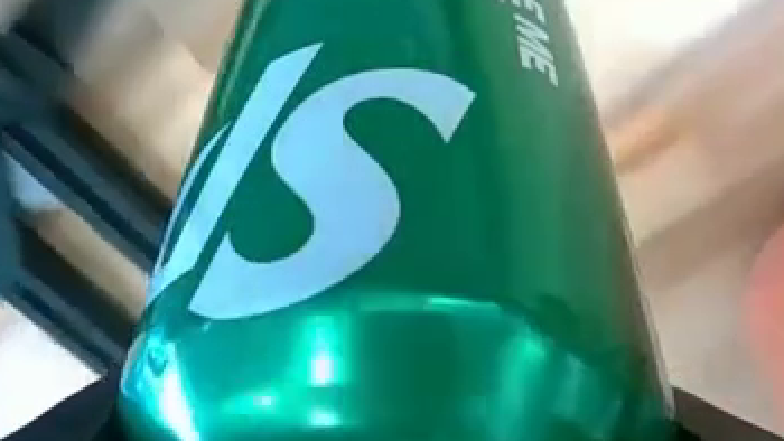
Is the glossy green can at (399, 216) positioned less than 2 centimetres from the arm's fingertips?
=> no
